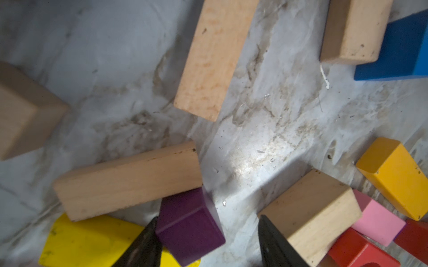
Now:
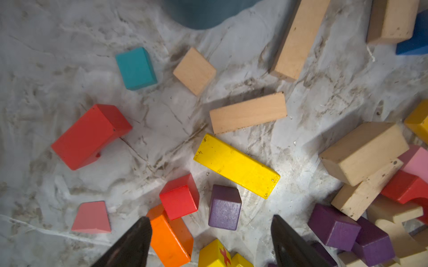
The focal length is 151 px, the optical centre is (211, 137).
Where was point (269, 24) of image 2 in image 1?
[167, 16]
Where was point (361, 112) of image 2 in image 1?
[310, 155]
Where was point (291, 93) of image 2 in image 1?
[213, 135]
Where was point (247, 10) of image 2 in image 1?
out of view
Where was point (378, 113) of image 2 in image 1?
[329, 157]
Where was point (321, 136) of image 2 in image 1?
[260, 191]
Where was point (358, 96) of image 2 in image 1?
[307, 136]
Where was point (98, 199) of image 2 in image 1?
out of view
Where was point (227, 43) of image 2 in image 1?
[83, 47]
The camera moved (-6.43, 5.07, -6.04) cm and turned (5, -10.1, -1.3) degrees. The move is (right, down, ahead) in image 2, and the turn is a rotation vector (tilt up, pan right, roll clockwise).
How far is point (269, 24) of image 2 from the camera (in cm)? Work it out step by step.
Same point in image 1: (167, 16)
Lens distortion: small, but non-square pixels can throw off triangulation
Estimated depth ~ 14.7 cm
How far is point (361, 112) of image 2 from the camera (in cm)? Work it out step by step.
Same point in image 1: (310, 155)
Lens distortion: small
Corrected for the turn = (310, 155) rotated by (-5, 10.1, 1.3) degrees = (355, 175)
Parallax in y = 175 - 112 = 63 px
Pixels from centre = 175 - 137 = 38 px
Depth = (focal length * move down - pixels from centre * move ahead) / parallax = (151 * 5.07 - 38 * (-6.04)) / 63 = (765.57 - (-229.52)) / 63 = 995.09 / 63 = 15.8 cm
